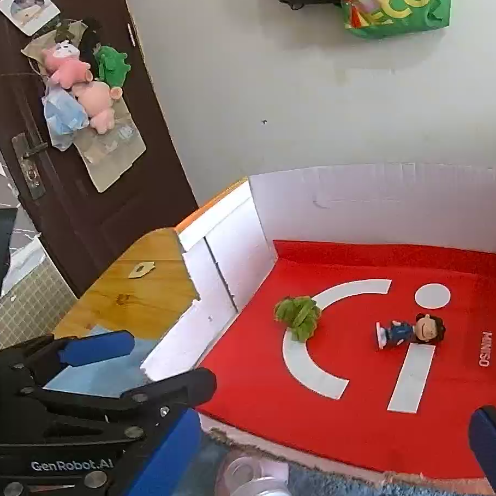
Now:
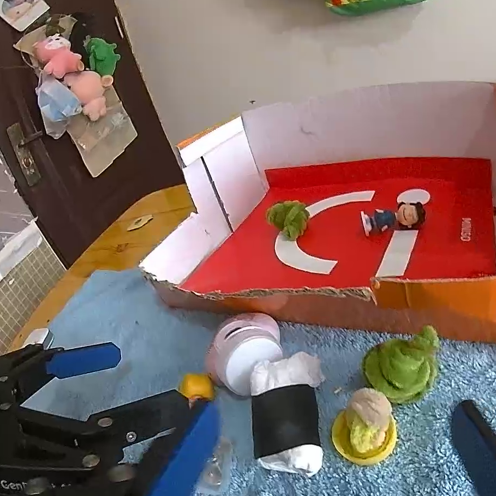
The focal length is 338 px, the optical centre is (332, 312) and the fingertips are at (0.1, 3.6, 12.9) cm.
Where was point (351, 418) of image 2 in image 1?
out of view
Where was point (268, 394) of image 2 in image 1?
out of view
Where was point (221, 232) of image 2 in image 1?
[226, 315]
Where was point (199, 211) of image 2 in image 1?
[202, 297]
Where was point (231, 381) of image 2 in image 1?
out of view
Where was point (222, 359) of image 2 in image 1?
out of view
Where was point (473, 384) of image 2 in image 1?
out of view
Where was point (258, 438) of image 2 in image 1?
out of view
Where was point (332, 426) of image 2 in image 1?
out of view
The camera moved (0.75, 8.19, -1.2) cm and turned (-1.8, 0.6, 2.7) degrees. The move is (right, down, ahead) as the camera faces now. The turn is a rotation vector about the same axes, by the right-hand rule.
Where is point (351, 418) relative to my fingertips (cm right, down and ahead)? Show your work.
Match in image 1: out of view, so can't triangulate
Depth ≈ 14.7 cm
Right of the camera ≈ 0.9 cm
Down from the camera ≈ 4.8 cm
From the fingertips = (right, down, depth) − fingertips = (0.9, 4.8, 14.7) − (0.1, 3.6, 12.9) = (0.8, 1.2, 1.8) cm
If I closed now, would that point be between the fingertips? maybe
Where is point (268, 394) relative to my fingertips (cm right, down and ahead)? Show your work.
Match in image 1: out of view, so can't triangulate
Depth ≈ 16.4 cm
Right of the camera ≈ -3.2 cm
Down from the camera ≈ 4.1 cm
From the fingertips = (right, down, depth) − fingertips = (-3.2, 4.1, 16.4) − (0.1, 3.6, 12.9) = (-3.3, 0.5, 3.5) cm
If I closed now, would that point be between the fingertips? no
